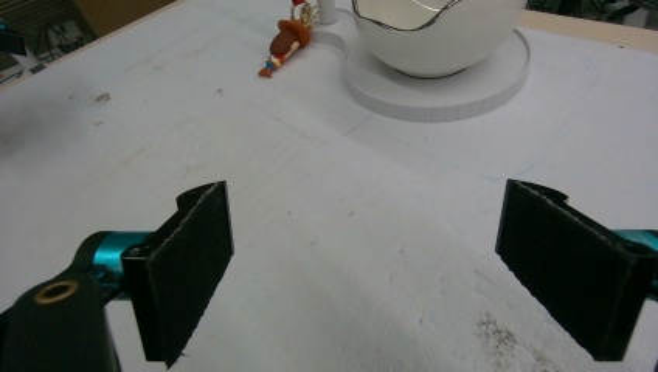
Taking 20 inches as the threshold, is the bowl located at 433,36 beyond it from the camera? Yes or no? No.
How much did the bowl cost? The photo can't tell us its price.
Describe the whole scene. Two black gripper jaws with teal parts behind them reach over a white, slightly marked tabletop. Toward the back, a white bowl with a dark wavy rim sits on a round, pale base. A small figure with a brown hat lies to the left of it.
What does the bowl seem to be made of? Glazed ceramic, by the look of it.
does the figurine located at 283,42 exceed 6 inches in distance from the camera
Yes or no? Yes.
